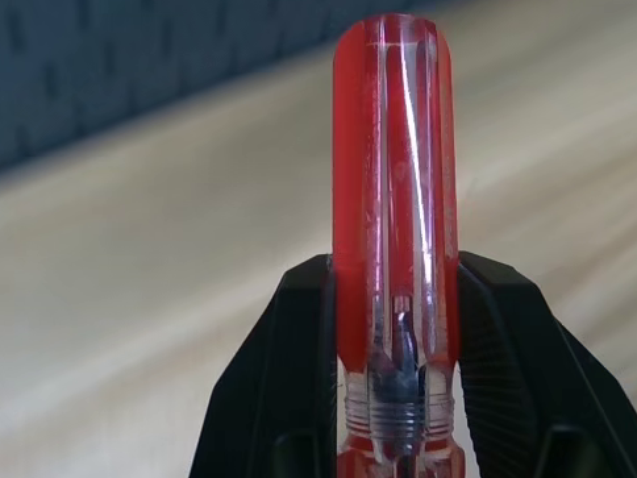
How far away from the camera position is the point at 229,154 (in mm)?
220

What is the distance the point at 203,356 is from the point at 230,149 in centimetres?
8.7

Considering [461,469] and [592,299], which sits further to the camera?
[592,299]

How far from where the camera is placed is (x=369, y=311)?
89 millimetres

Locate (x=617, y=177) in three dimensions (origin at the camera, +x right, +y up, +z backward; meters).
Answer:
(0.124, 0.026, -0.206)

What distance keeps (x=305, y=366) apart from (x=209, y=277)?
5.28 inches

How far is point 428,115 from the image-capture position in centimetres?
9.1

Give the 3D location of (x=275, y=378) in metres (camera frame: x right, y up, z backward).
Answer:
(-0.005, -0.018, -0.068)

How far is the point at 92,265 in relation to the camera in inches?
7.98

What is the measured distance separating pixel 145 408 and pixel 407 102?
0.140 meters

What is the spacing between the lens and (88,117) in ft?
0.761

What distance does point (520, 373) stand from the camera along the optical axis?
0.064 meters

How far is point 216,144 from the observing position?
0.732 feet

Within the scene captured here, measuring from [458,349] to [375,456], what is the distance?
0.077 feet

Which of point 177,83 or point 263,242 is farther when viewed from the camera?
point 177,83

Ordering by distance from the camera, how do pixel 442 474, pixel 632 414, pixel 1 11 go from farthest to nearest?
pixel 1 11 > pixel 442 474 > pixel 632 414

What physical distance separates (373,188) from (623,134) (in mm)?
178

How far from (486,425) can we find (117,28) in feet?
0.647

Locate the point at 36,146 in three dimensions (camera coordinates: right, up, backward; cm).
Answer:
(-12.3, 4.1, -23.2)

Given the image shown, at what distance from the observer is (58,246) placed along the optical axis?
20.7cm

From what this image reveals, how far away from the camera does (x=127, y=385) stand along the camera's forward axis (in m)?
0.182

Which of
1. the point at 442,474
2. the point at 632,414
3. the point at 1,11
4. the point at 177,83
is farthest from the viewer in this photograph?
the point at 177,83

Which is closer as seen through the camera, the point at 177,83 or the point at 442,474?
the point at 442,474
